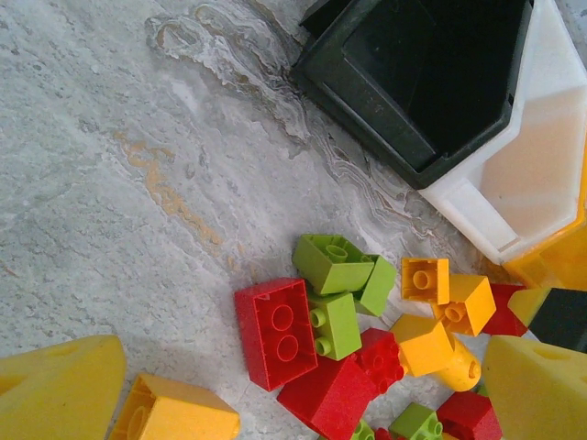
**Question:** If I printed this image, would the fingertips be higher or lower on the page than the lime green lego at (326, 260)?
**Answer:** Lower.

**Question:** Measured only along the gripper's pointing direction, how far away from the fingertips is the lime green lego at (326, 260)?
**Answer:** Approximately 9.2 centimetres.

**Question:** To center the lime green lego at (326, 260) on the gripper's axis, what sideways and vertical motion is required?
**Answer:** 1.3 centimetres to the right, 2.8 centimetres down.

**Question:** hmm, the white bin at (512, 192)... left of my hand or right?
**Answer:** Right.

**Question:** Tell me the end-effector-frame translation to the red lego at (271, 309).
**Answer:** 1.5 centimetres to the left, 4.5 centimetres down, 7.3 centimetres forward.

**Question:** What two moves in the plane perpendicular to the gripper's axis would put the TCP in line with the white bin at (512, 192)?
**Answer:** 18.2 centimetres to the right, 4.0 centimetres down.

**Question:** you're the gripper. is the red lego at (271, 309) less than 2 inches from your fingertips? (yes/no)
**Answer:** No.

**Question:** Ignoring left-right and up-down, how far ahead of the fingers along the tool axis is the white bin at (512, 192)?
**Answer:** Approximately 22.4 centimetres.

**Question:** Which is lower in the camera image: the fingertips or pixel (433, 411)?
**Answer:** Pixel (433, 411).

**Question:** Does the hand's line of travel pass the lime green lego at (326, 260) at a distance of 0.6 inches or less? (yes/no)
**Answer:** No.

